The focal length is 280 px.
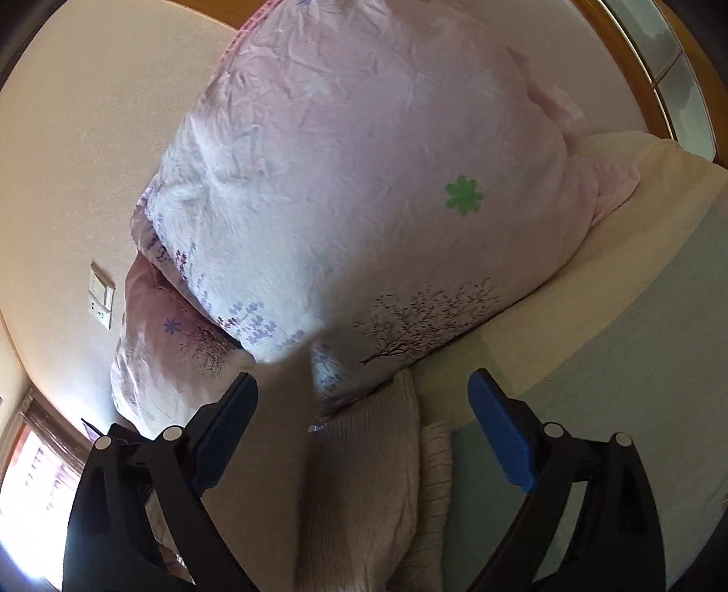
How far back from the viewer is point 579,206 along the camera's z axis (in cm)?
16.8

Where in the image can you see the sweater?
(364, 477)

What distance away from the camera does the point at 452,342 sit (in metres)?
0.24

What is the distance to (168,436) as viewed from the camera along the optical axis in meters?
0.06

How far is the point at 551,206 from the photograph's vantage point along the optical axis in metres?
0.16

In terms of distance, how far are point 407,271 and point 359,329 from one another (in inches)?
2.66

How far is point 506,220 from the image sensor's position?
15.7cm

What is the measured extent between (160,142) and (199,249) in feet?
0.70

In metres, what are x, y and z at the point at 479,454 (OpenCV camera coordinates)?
(0.083, 0.112, 0.165)

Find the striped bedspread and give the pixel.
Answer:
[614,364]

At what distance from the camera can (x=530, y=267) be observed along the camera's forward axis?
0.18 metres

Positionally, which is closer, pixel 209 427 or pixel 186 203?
pixel 209 427

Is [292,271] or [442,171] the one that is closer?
[442,171]

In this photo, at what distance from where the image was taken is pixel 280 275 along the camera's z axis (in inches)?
8.24

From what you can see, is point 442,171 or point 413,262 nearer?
point 442,171

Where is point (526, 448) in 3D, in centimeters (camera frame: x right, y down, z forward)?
(4.7, 4.3, 6.1)

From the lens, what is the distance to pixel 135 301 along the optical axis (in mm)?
298

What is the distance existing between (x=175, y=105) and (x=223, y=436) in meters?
0.40

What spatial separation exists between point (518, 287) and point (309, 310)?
166 millimetres
